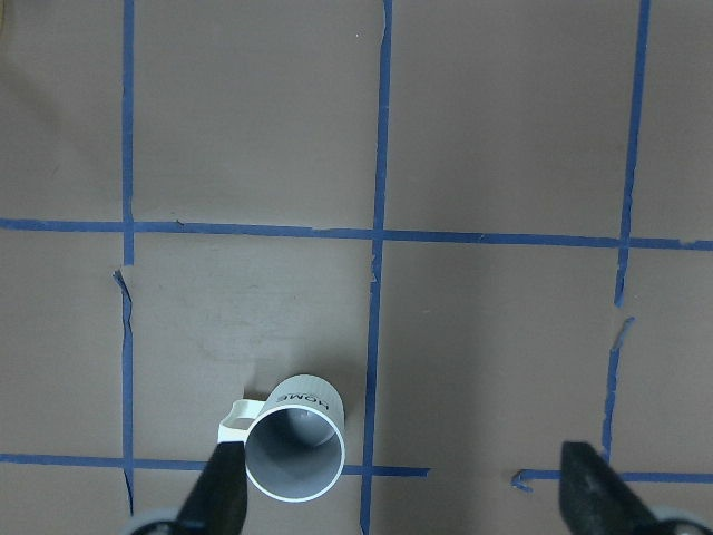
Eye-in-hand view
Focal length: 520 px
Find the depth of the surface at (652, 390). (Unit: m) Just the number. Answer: 0.525
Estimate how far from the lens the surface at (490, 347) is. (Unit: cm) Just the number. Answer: 51.4
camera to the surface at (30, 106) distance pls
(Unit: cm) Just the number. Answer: 47.3
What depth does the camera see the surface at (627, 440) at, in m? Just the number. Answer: 0.529
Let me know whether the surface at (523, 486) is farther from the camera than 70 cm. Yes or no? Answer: no
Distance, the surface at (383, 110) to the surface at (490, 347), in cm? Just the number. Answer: 24.9
